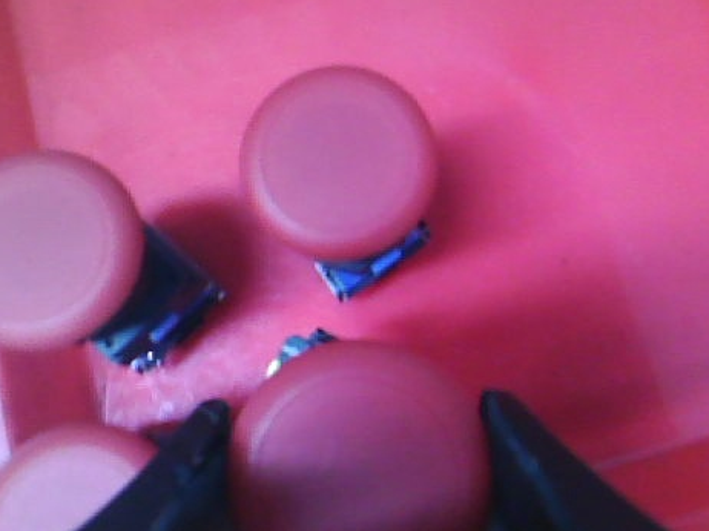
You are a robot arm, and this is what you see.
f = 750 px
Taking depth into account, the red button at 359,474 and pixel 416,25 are 16.6 cm apart.
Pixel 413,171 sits 14.3 cm from the camera.
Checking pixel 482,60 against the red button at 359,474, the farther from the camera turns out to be pixel 482,60.
